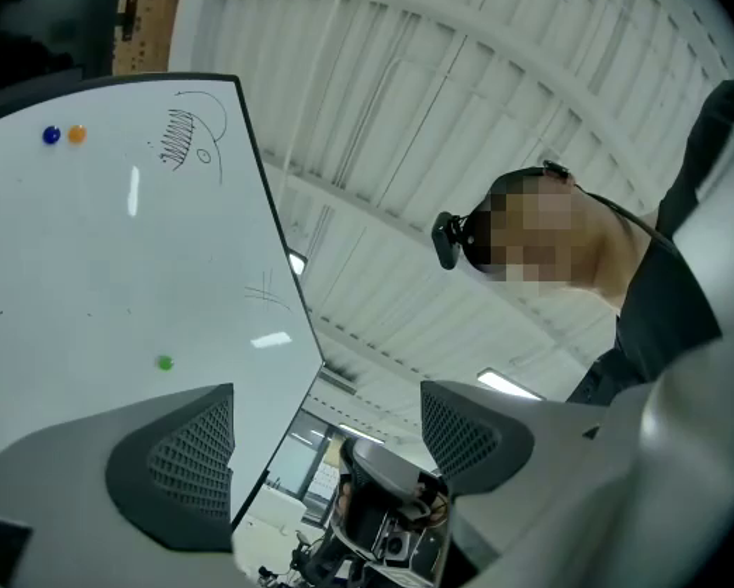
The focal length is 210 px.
Prompt: Distance of the spot at <314, 158> from camera < 1 meter?
Response: no

Prompt: Is the spot at <352, 180> more remote from the camera than the spot at <165, 123>?
Response: yes

Prompt: I need to know: is the spot at <324, 446> over 6.1 meters from the camera?
Response: no

Prompt: Is the spot at <235, 161> farther from the camera than the spot at <387, 363>, or is it the other way around? Reply in plain English.
Response: The spot at <387, 363>, I'd say.

Prompt: If I'm looking through this camera, how far away is the spot at <331, 124>? Round it. Reply in plain English.
Response: Roughly 1.3 meters from the viewpoint.

Prompt: Find the real distance, not the image one, between the spot at <235, 161> and the spot at <331, 124>. Round it. Reply in plain English.
Response: Best guess: 1.3 meters.

Prompt: Between the spot at <165, 123> and the spot at <387, 363>, what's the distance? Round it. Reply in plain English.
Response: It's about 3.1 meters.

